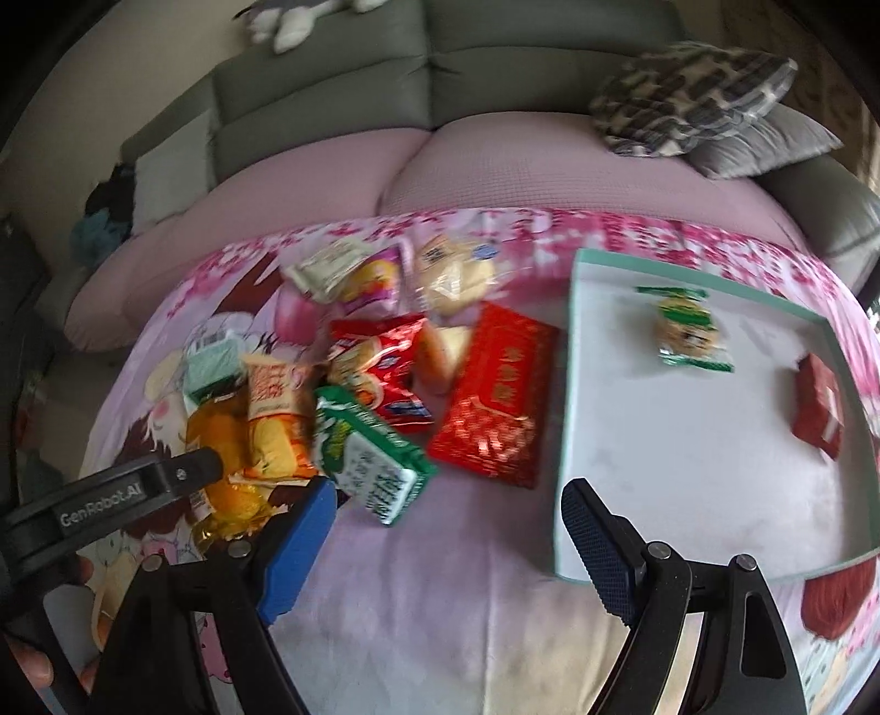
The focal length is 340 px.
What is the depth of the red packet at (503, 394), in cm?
19.5
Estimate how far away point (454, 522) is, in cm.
17.0
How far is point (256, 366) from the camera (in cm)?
19.6
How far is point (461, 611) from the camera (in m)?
0.143
